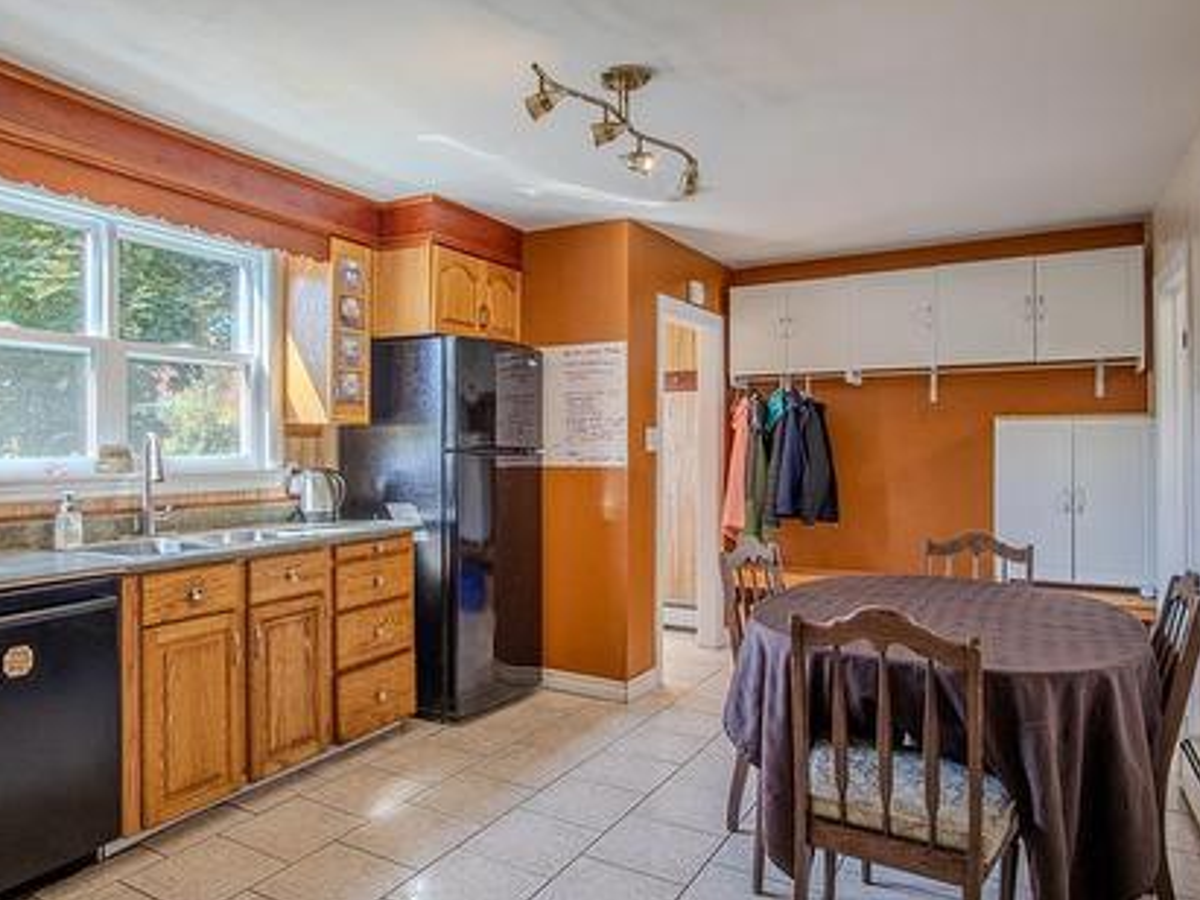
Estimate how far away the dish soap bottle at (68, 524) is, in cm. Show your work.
Edge pixels: (68, 491), (68, 549)
Real size ≈ 19.6 cm
Apparent size = 549 - 491 = 58 px
Focal length ≈ 840 px
Distance from the camera = focal length × real size / apparent size = 840 × 19.6 / 58 = 283.9 cm
